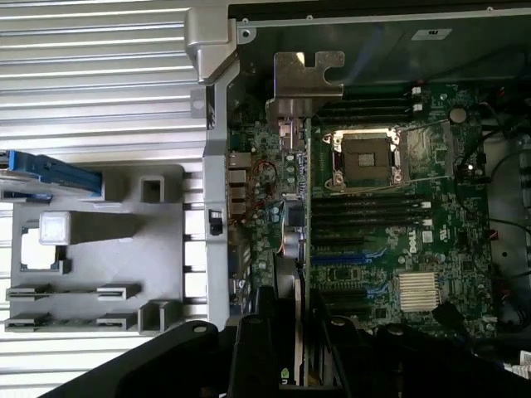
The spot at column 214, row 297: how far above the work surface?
167 mm
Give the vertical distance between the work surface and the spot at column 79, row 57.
0 mm
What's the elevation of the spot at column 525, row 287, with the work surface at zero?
18 mm
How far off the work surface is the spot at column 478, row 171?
17 mm
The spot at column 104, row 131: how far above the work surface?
0 mm
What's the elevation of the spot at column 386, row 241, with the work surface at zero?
15 mm
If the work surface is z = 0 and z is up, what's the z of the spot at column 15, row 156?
165 mm
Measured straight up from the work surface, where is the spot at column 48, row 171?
129 mm
